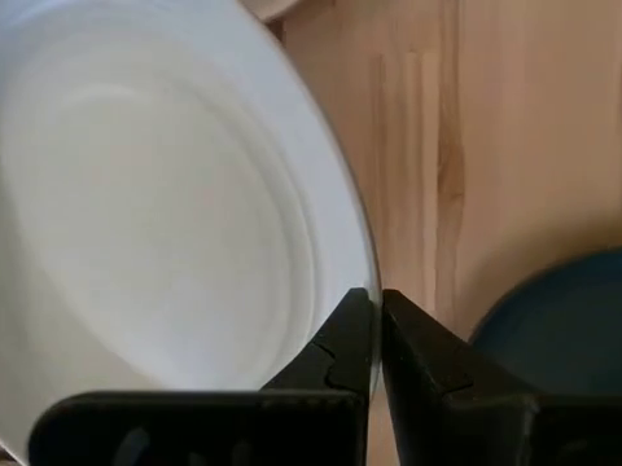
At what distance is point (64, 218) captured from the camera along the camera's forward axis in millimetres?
165

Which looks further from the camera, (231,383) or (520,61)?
(520,61)

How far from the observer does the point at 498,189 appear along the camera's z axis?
9.39 inches

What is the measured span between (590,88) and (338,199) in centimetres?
19.0

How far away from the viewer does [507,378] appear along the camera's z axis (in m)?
0.061

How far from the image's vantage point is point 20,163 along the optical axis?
0.163 m

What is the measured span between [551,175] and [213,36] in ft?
0.656

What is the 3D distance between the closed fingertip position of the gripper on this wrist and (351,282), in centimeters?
1.0

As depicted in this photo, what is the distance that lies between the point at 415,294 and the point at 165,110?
0.189m

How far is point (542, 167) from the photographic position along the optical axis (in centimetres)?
23.0

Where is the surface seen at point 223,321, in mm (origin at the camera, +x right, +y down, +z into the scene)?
(-31, 32, 153)

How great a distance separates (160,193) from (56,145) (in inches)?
1.69

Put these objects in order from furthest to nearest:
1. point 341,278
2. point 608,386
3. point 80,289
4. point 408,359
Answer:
1. point 608,386
2. point 80,289
3. point 341,278
4. point 408,359

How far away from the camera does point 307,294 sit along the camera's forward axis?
5.20 inches

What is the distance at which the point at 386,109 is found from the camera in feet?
0.795

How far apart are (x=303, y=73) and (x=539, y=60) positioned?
131 mm

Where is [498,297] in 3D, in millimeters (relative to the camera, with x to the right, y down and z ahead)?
(117, 40, 254)

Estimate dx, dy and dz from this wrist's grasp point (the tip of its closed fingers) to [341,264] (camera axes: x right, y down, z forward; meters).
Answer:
(-0.009, -0.011, 0.008)

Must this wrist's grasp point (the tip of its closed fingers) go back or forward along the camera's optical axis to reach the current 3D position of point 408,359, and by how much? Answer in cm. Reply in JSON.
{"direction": "back", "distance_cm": 3.5}

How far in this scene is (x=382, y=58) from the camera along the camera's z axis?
0.774ft

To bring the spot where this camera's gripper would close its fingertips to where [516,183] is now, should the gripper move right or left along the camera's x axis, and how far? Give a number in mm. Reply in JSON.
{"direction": "right", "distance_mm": 101}

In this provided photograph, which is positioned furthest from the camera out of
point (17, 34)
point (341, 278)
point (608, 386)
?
point (608, 386)

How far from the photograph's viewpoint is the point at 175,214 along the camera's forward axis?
0.491 ft

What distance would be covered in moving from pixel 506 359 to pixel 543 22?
19.6cm

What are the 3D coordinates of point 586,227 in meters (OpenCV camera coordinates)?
(0.160, -0.003, 0.232)

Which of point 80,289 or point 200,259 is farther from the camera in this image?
point 80,289

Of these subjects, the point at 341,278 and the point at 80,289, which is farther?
the point at 80,289
